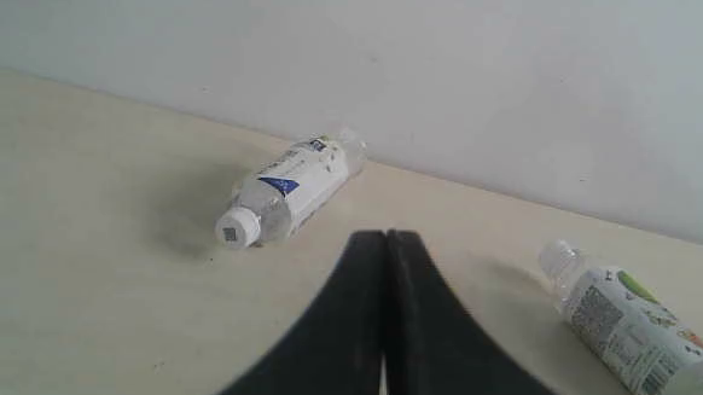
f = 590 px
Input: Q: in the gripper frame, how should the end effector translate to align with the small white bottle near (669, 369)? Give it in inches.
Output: 8.5 right and 10.6 down
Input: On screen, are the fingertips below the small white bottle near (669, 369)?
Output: no
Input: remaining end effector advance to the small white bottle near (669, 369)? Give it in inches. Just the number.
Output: 10.2
